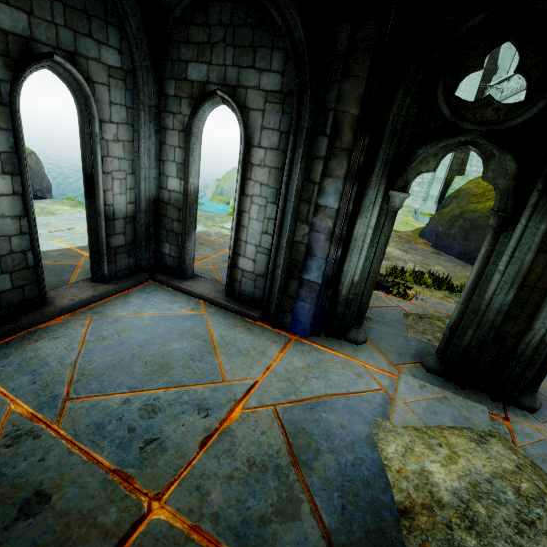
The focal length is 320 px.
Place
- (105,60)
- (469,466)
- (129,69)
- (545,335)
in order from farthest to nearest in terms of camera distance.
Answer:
1. (129,69)
2. (105,60)
3. (545,335)
4. (469,466)

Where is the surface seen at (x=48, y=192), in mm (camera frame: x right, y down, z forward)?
(-9023, -3247, 12796)

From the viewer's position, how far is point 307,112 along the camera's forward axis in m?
3.75

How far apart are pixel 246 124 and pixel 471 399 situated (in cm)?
452

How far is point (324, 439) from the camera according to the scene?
3079mm

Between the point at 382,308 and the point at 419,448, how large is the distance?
126 inches

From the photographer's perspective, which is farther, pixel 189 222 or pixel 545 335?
pixel 189 222

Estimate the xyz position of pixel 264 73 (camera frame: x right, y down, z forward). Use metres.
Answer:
(-0.11, -2.43, 3.94)

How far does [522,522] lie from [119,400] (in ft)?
11.5

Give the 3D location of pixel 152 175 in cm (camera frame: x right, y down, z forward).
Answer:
(-190, -154, 504)

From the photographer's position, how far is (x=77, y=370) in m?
3.39

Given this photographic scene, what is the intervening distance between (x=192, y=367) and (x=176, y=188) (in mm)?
2806

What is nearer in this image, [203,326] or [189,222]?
[203,326]

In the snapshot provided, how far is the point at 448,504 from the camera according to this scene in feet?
8.21

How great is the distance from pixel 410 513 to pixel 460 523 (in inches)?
13.5

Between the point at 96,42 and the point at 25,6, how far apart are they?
0.77m

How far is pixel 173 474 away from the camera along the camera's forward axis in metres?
2.53

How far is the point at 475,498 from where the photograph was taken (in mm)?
2532

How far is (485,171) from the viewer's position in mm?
3556

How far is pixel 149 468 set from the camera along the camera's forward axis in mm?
2548

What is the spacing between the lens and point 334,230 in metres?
4.10

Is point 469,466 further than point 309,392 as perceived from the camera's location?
No

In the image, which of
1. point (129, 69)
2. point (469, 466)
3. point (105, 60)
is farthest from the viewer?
point (129, 69)
